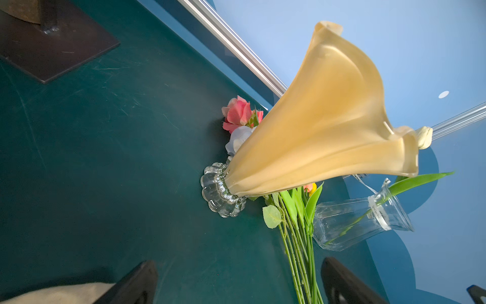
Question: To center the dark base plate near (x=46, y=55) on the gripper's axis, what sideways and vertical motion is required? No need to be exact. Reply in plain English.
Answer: The gripper should go 214 mm to the left and 102 mm up.

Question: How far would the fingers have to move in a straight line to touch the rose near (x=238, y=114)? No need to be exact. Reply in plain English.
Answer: I estimate 264 mm.

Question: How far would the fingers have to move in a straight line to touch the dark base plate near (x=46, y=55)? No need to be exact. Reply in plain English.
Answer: I estimate 285 mm.

